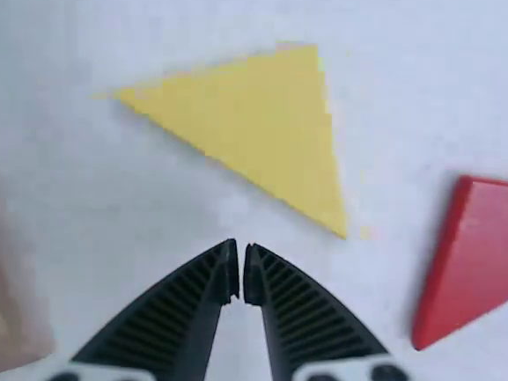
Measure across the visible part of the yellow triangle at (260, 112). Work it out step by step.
Real size: about 4.9 cm
Opposite edges: (227, 168), (301, 46)
Size in pixels = sqrt((301 - 227)^2 + (168 - 46)^2) = 143 px
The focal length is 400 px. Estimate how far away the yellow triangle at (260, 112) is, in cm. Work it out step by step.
Distance from the camera = focal length * real size / size in pixels = 400 * 4.9 / 143 = 13.7 cm
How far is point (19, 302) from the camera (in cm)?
15.2
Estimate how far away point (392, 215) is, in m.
0.147
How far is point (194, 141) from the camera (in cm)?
14.2
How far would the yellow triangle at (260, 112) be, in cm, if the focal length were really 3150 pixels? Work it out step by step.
Distance from the camera = focal length * real size / size in pixels = 3150 * 4.9 / 143 = 107.9 cm
